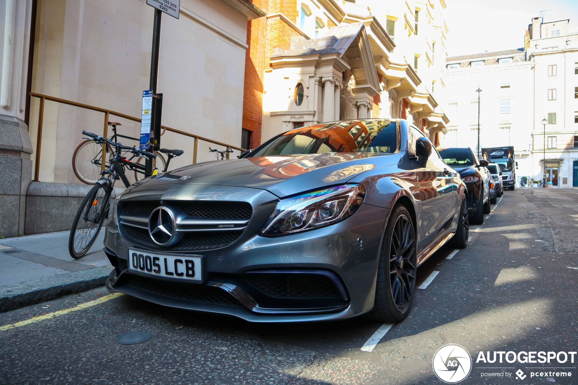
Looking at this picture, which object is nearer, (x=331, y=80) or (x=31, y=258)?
(x=31, y=258)

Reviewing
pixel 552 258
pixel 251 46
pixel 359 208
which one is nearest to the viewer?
pixel 359 208

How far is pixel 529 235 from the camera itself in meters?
6.59

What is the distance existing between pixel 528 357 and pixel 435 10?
1615 inches

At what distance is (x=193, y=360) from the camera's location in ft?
6.86

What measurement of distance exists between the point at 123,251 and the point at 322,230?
4.48 ft

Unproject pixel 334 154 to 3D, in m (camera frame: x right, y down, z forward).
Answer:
(0.37, -0.30, 3.19)

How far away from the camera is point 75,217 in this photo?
391 cm

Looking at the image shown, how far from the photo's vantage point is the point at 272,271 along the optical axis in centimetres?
210

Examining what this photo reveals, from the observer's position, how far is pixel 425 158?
3584mm

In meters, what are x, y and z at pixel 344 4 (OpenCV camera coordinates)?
(2.79, -9.45, 20.03)

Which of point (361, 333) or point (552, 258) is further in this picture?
point (552, 258)

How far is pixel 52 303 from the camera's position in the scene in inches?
119

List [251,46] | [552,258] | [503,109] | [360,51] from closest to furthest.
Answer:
[552,258], [251,46], [360,51], [503,109]

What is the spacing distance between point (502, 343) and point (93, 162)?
5.19m

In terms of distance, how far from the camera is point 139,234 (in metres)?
2.63

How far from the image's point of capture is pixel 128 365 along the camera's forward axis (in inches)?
80.1

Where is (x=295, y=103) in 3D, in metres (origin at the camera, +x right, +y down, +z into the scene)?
(0.21, -3.16, 14.13)

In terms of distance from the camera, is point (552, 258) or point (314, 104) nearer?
point (552, 258)

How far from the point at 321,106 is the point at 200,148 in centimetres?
583

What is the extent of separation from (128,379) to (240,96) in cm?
1028

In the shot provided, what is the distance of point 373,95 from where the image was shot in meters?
19.6

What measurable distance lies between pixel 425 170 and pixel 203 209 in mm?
2226
